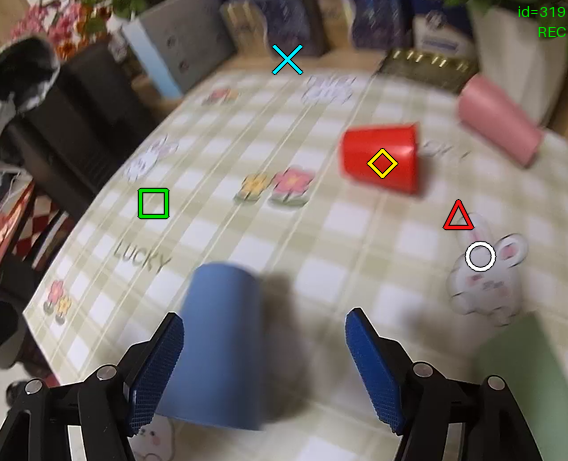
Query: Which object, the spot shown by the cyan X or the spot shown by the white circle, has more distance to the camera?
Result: The spot shown by the cyan X sits farther back.
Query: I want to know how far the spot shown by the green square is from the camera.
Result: Roughly 0.315 meters.
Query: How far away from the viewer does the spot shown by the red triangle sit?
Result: Approximately 0.216 meters.
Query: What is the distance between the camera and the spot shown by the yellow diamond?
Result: The camera is 0.210 meters from the spot shown by the yellow diamond.
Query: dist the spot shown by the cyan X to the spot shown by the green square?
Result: Estimated: 0.460 meters.
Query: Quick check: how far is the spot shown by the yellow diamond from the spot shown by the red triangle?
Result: Straight line: 0.088 meters.
